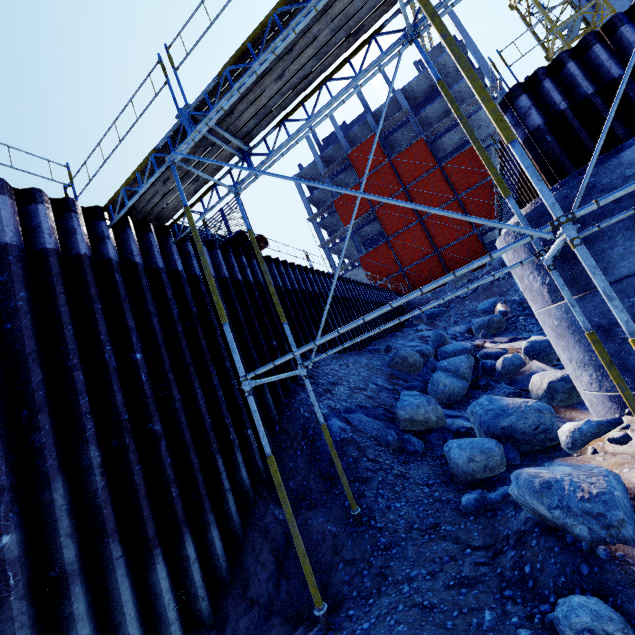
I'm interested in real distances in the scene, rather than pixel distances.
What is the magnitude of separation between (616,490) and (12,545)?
639 cm

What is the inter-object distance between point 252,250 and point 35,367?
7052mm

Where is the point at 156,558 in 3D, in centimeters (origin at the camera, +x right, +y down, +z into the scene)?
(-233, 350, 464)

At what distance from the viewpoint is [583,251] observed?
2.66 m

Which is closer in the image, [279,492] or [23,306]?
[279,492]

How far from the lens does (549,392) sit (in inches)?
301

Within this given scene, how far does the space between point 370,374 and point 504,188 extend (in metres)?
7.12

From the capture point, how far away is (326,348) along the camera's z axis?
11.7 m

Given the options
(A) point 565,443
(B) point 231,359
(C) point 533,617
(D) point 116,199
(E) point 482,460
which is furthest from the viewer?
(B) point 231,359

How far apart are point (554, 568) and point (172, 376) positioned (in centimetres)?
602

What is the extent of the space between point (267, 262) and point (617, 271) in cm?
902

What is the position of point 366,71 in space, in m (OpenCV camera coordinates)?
(0.80, -4.02, 5.23)

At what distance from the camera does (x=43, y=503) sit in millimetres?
3999

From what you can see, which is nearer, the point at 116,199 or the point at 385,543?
the point at 385,543

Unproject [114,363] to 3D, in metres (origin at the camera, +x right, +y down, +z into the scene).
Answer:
(-3.40, 0.77, 5.36)

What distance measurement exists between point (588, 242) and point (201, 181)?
7.01 meters

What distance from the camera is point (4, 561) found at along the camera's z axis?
3.51 m

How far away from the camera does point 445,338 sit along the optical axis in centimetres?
1384

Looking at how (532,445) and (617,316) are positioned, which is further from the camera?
(532,445)

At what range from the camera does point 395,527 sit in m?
4.99

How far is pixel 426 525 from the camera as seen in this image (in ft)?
15.8

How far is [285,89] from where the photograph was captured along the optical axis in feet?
18.5

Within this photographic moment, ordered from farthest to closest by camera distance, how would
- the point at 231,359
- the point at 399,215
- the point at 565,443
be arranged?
the point at 399,215
the point at 231,359
the point at 565,443
